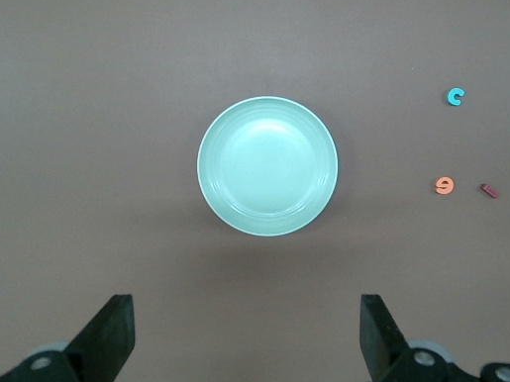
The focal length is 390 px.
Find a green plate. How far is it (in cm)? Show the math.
Pixel: (267, 165)
Endpoints: (217, 116), (317, 216)
Apparent span = √((317 − 217)² + (216 − 116)²) = 141 px
Actual span ≈ 19.8 cm
Distance = focal length × actual span / apparent span = 390 × 19.8 / 141 = 54.8 cm
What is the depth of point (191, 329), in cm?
58.2
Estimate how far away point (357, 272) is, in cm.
57.7
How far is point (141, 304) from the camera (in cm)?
57.9
